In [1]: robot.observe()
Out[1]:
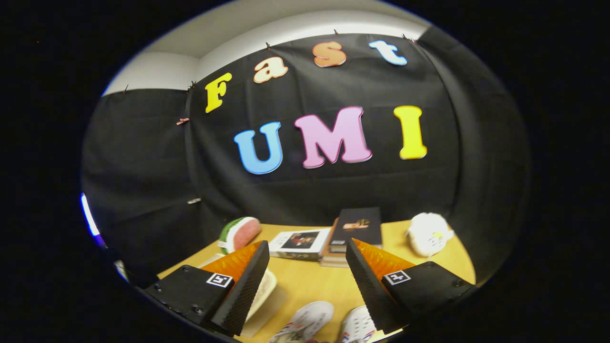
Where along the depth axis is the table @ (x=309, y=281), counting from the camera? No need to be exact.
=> 0.39 meters.
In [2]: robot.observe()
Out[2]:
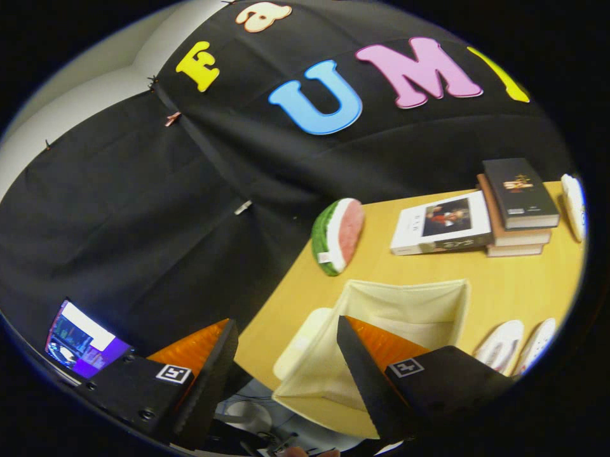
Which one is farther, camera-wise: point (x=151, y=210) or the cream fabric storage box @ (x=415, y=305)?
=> Point (x=151, y=210).
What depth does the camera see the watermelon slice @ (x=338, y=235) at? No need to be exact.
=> 0.58 meters.
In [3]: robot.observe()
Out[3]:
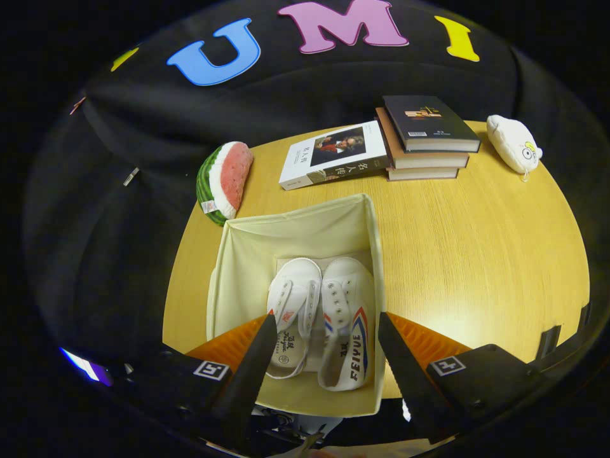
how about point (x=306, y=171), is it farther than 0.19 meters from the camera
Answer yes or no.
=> Yes.
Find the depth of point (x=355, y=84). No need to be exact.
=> 0.51 meters.
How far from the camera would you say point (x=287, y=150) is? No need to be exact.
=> 0.63 meters.
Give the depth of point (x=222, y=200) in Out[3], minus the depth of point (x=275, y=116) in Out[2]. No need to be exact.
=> -0.22 meters.
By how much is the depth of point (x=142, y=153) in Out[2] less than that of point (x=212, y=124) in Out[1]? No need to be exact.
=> 0.21 meters.
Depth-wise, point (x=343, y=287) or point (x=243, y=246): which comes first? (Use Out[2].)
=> Point (x=343, y=287).
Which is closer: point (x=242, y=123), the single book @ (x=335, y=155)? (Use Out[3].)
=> The single book @ (x=335, y=155).
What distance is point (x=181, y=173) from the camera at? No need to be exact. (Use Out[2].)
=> 0.82 meters.
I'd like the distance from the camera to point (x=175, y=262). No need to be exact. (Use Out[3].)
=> 0.57 meters.
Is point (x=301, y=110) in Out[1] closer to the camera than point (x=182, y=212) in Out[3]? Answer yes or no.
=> Yes.
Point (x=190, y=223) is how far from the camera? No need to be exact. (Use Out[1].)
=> 0.83 meters.
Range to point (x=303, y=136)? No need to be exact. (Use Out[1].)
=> 0.78 meters.
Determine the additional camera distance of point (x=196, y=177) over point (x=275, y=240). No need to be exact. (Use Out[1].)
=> 0.35 meters.
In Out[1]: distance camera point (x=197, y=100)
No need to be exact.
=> 0.87 meters.
